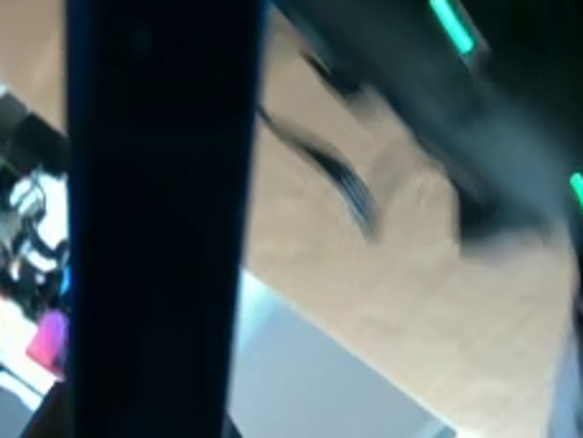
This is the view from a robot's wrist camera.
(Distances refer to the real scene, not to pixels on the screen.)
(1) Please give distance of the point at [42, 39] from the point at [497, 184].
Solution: 74.8 cm.
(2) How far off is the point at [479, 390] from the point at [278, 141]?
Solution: 36.2 cm.
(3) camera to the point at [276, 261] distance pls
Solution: 96.5 cm.
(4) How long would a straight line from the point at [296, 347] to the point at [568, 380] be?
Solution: 327.2 cm.
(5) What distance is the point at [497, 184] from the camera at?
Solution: 22.7 cm.
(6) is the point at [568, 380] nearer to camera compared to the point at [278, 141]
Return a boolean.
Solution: True
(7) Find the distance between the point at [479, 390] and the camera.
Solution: 100.0 cm.
